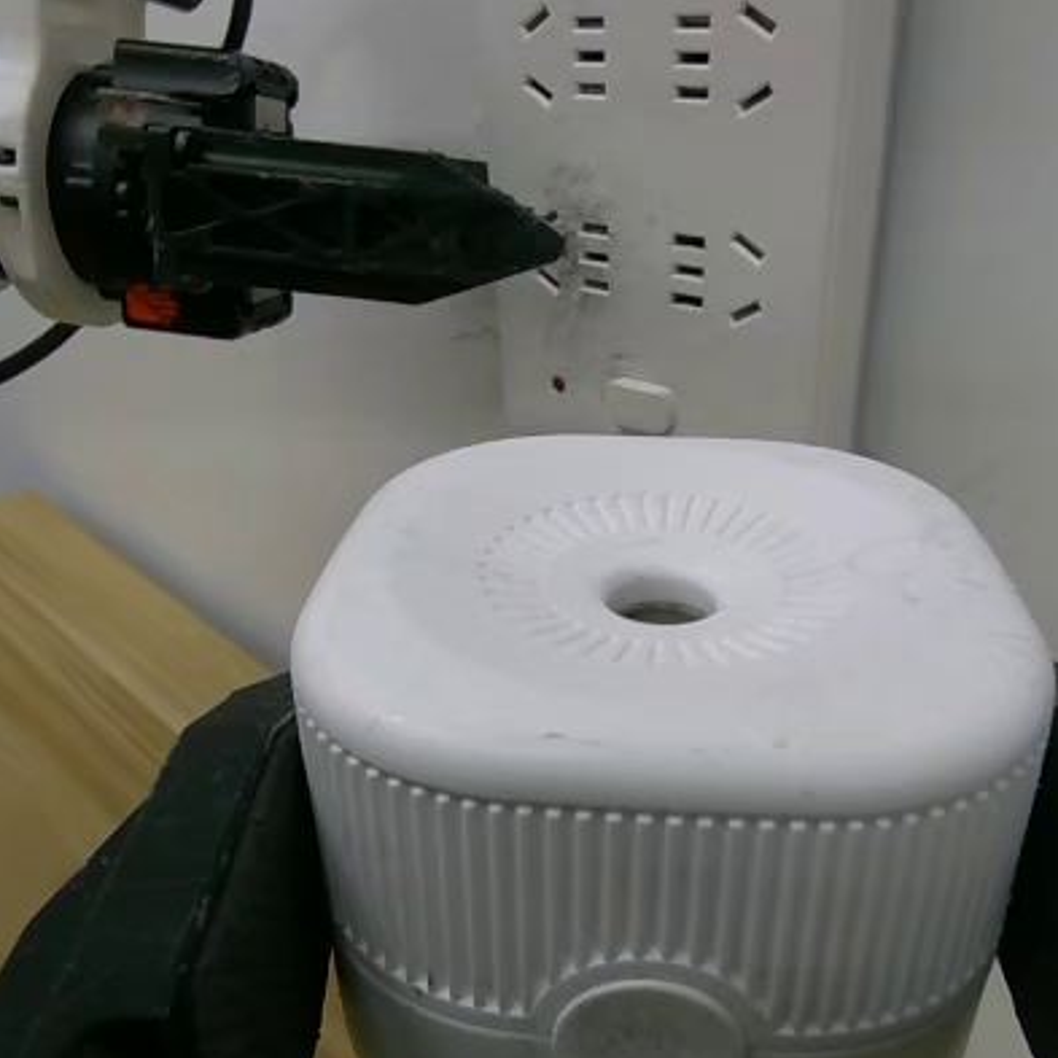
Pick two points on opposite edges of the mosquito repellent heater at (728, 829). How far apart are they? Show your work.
Actual span ≈ 4.9 cm
Edge pixels: (319, 829), (1024, 829)
Span in pixels = 1024 − 319 = 705 px
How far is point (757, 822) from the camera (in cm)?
6.4
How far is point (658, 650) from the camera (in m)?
0.075
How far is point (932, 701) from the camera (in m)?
0.069
